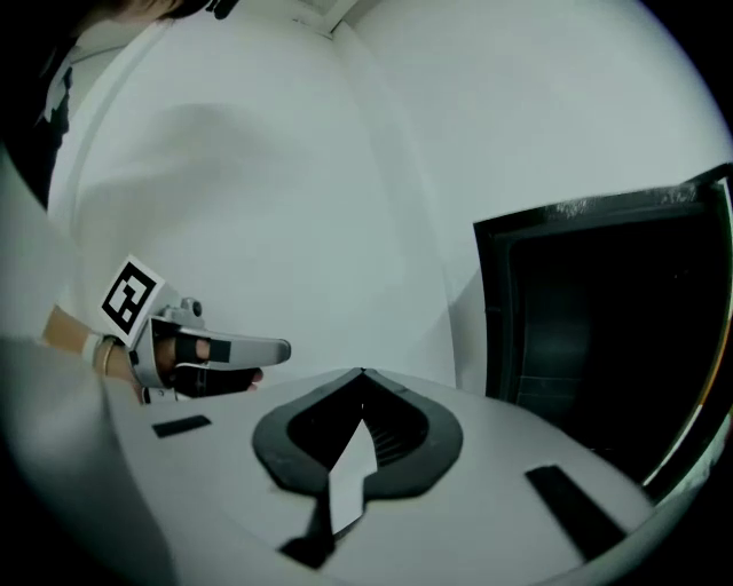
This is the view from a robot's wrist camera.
Measured from the camera, the farther of the spot at (326, 234) and the spot at (510, 379) is the spot at (326, 234).
The camera depth at the spot at (309, 348) is 39.7cm.
Going straight from the spot at (285, 253) to the spot at (309, 348) covers 23.4cm.
Measured from the camera, the spot at (299, 277) is 39.6cm away.
The depth of the spot at (285, 253) is 37.7cm.
Of the spot at (354, 244) and the spot at (241, 205), the one farther from the camera is the spot at (354, 244).
The estimated distance from the spot at (354, 244) to the spot at (299, 277) is 19.7cm.
